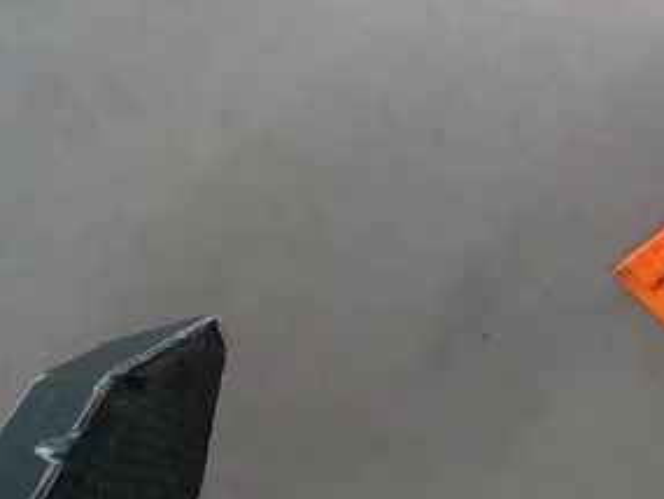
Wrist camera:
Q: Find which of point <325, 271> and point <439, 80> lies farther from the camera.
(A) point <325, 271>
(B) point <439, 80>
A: B
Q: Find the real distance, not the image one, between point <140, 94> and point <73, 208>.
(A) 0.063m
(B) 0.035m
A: B
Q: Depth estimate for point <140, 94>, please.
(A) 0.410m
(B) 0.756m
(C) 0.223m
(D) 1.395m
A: C
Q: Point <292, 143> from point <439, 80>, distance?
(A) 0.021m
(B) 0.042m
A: B
